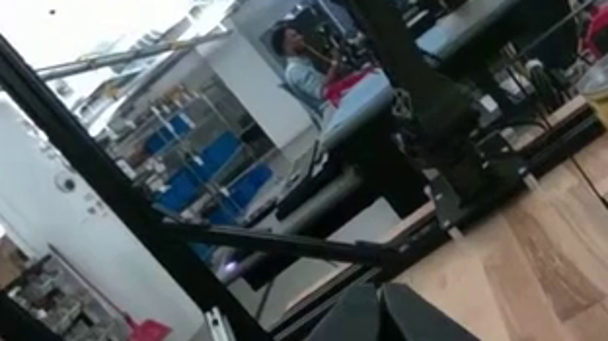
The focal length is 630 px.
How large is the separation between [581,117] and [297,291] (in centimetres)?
53.7

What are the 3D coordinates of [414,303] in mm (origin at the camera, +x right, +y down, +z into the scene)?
(16, 19, 91)

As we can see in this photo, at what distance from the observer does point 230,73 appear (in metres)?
5.296

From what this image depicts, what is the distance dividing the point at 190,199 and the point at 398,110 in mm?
4614

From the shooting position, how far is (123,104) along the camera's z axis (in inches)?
203.71

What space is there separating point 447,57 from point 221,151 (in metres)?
4.284

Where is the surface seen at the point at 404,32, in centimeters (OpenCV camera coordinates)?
(10.9, -14.8, 68.8)

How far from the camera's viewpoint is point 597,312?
47.4 cm

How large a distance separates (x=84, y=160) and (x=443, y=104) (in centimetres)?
45.8

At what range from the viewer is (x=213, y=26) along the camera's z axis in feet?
17.170

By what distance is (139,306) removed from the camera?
194.80 inches

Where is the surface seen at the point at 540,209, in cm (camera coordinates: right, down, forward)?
(26.3, 4.3, 69.2)

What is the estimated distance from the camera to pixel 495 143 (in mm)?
844

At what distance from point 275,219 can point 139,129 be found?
13.482 feet

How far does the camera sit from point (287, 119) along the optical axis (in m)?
5.385

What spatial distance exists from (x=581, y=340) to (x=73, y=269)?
4.773 m

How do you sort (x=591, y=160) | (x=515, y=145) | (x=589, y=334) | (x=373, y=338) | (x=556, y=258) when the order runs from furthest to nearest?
(x=515, y=145) → (x=591, y=160) → (x=556, y=258) → (x=589, y=334) → (x=373, y=338)

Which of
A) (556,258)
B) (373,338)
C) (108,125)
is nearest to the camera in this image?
(373,338)

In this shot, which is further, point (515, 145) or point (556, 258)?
point (515, 145)

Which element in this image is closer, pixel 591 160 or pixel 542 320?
pixel 542 320

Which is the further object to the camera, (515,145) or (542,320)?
(515,145)

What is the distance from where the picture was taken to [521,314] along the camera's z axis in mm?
543

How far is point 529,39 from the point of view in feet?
3.713
